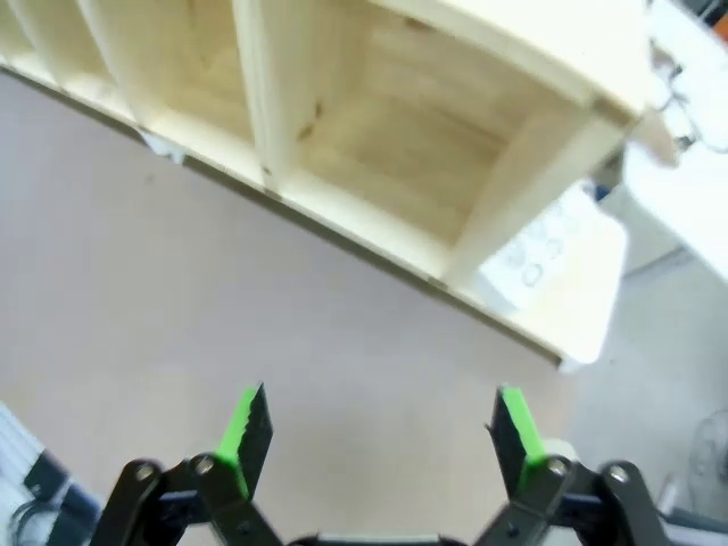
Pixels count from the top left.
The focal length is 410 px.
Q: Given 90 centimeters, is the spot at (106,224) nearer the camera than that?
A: Yep
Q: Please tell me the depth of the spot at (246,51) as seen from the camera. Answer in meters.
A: 0.225 meters
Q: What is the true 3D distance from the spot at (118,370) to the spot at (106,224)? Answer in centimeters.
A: 18.2 centimeters
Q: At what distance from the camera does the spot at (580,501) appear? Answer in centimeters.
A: 8.1 centimeters
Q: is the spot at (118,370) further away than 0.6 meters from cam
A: Nope
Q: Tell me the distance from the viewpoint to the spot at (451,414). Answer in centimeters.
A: 43.0 centimeters
